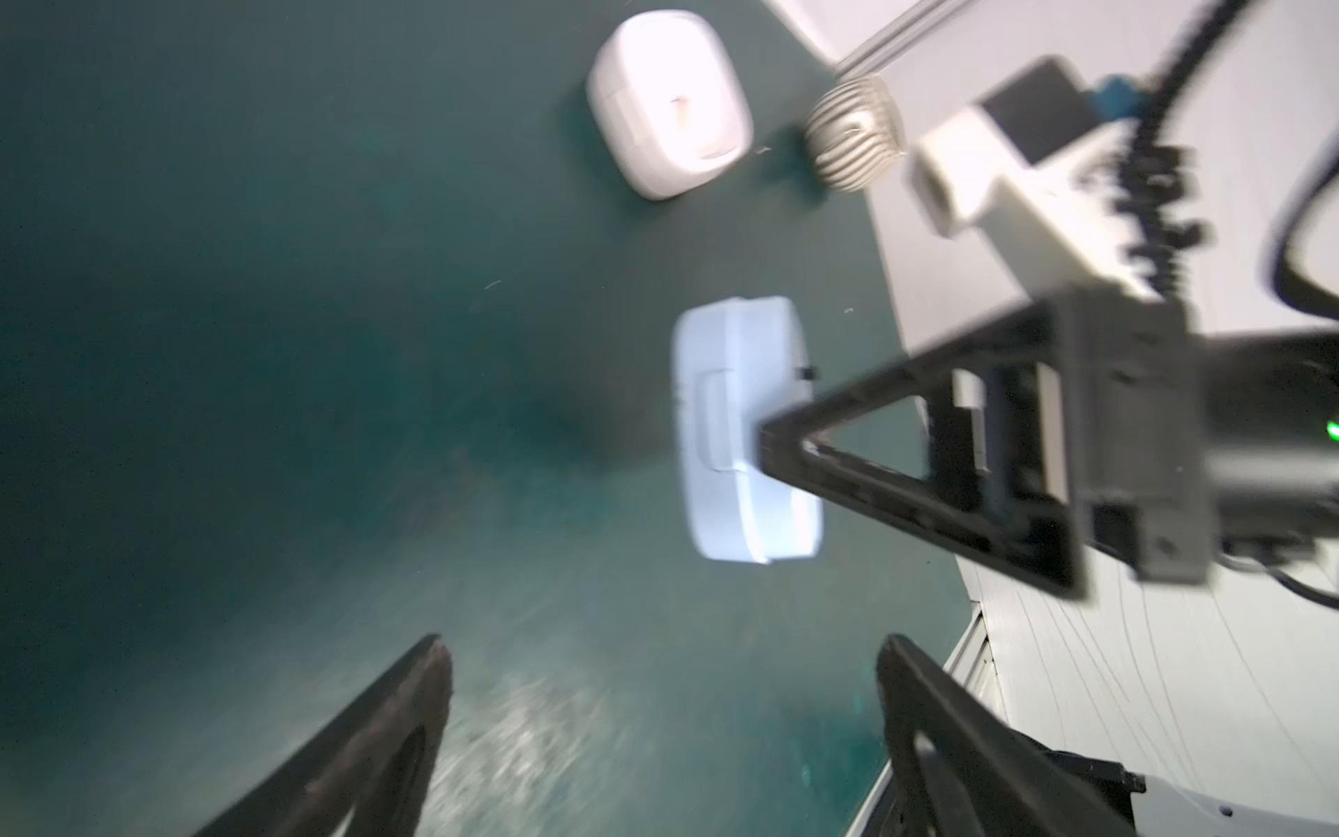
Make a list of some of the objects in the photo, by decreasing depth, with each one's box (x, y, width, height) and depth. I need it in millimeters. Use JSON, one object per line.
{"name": "white plastic container", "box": [587, 10, 165, 190], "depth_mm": 271}
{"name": "white plastic container", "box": [673, 297, 149, 267], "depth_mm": 150}

